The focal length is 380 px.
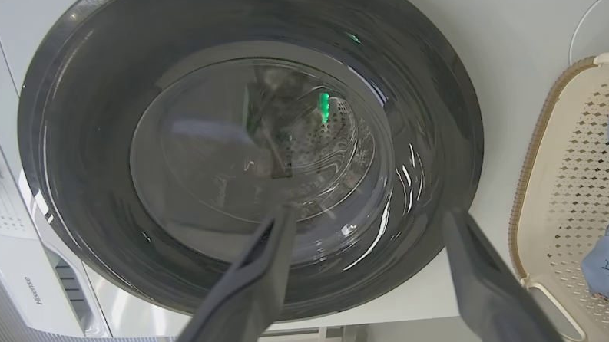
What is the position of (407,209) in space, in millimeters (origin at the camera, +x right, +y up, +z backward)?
(121, -46, -434)

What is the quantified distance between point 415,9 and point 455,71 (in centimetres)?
7.0

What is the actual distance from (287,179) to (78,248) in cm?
23.6

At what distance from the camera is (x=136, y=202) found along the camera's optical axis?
44.6 cm

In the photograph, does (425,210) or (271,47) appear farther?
(425,210)

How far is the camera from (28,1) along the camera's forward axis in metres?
0.337

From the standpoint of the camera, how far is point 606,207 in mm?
430

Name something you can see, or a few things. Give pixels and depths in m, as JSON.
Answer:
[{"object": "door", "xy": [251, 126], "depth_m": 0.441}]

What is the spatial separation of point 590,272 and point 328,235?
30.6 cm

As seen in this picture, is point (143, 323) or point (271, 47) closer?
point (271, 47)

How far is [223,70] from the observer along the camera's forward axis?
0.389 meters

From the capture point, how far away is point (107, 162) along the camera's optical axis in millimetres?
408

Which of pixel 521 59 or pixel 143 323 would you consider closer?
pixel 521 59

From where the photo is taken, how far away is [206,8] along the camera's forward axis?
1.002 feet

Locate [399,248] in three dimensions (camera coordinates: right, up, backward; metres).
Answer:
(0.119, -0.098, -0.465)

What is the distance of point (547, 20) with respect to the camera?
344 mm

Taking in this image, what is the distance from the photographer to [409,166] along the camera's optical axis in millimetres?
403

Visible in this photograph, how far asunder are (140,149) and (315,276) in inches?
10.22
